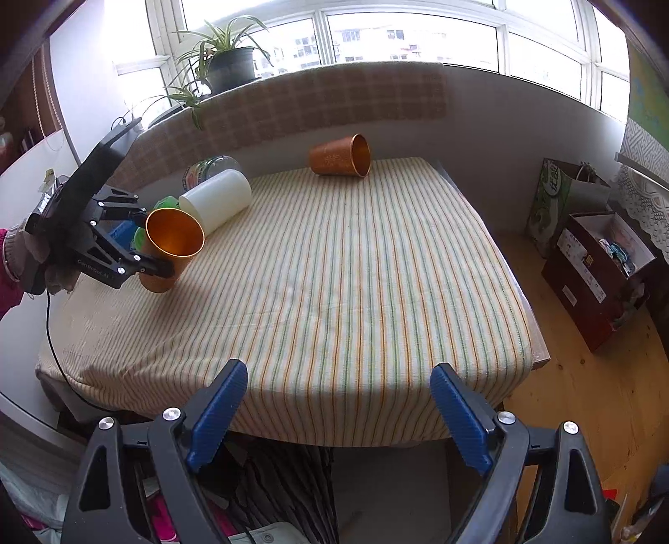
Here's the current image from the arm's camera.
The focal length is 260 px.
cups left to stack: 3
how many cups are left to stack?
there are 3 cups left to stack.
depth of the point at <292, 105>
Close to 39.5 cm.
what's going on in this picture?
a hand-held gripper device is working by some cups on a table with a striped tablecloth, next to a curved row of windows with a potted plant on the ledge.
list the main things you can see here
cups, striped tablecloth, grippers, potted plant, windows, box, bag
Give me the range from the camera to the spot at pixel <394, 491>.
Around 40.1 cm.
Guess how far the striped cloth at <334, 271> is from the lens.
25.6 cm.
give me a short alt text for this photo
gripper and cups on a striped tablecloth
